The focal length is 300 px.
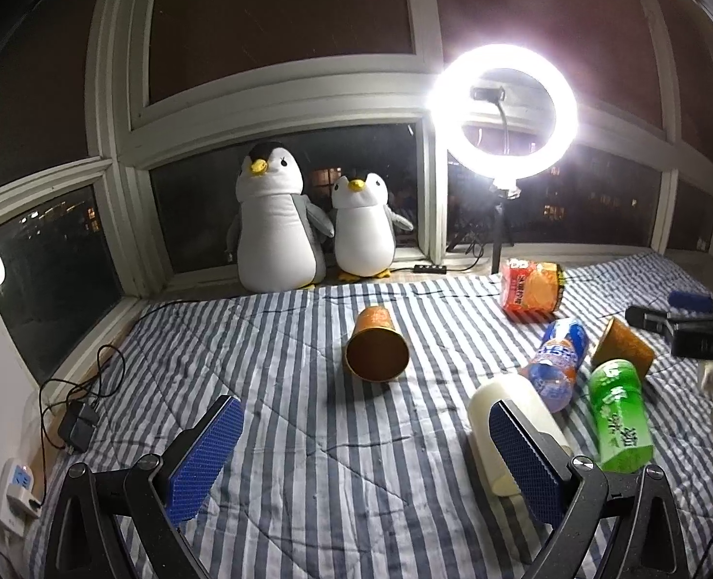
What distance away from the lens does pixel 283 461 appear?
25.6 cm

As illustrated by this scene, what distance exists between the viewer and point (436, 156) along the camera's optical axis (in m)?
0.56

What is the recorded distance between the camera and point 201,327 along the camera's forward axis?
0.48 metres

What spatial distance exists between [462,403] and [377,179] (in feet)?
1.39

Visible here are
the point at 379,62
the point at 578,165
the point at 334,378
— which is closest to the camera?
the point at 334,378

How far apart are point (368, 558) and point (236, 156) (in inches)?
28.65

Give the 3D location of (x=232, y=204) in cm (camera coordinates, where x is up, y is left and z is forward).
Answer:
(20.4, 29.4, 65.1)

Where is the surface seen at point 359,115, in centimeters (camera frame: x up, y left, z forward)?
(34.8, -0.3, 52.5)

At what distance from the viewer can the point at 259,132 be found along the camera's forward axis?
54.1 centimetres

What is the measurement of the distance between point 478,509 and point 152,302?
2.568 feet

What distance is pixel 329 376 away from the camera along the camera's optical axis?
366mm

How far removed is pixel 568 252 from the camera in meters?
0.65

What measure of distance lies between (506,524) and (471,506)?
3.8 cm

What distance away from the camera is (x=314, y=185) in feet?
2.07

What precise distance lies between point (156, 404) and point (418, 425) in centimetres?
34.5

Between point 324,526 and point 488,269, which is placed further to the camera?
point 488,269

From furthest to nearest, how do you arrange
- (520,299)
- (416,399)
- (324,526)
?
(520,299), (416,399), (324,526)

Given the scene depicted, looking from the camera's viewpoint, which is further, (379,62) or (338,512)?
(379,62)

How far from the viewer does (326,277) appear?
626mm

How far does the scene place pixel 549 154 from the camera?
1.458 feet

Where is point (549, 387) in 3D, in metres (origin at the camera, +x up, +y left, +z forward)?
(-0.098, -0.197, 0.249)

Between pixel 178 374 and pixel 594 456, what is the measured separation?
54.9cm
